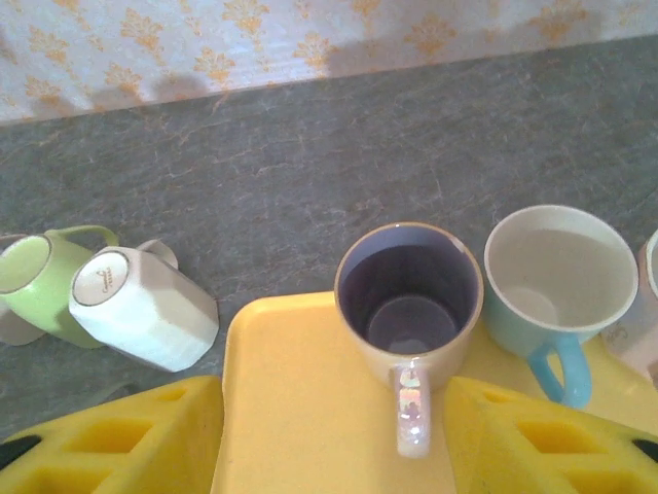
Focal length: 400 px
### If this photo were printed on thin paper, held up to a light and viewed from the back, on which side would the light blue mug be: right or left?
left

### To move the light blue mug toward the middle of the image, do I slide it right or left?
left

